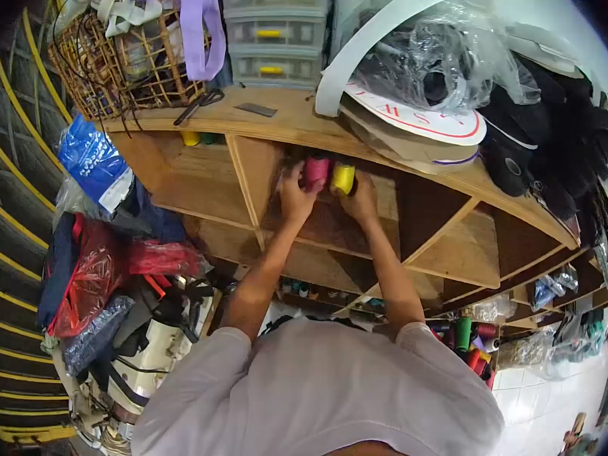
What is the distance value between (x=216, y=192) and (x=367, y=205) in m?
0.384

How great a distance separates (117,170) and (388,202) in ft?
2.579

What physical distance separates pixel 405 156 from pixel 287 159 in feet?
1.414

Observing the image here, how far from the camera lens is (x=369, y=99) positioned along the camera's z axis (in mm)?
201

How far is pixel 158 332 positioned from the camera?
53.8cm

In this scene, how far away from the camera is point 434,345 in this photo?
272 mm

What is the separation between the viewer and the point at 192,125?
275mm

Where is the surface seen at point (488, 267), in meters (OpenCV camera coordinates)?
(0.500, 0.099, 0.483)

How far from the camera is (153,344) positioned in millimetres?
514

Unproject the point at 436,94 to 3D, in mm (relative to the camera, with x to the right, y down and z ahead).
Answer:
(121, -124, 163)

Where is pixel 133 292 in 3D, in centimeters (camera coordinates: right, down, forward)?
(-48.7, 17.9, 52.1)

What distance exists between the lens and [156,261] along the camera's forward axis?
1.979ft

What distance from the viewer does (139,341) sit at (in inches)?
19.38

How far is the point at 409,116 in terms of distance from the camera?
0.189 metres

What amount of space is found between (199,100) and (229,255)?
0.641m

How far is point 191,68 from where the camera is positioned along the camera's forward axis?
21.0 centimetres
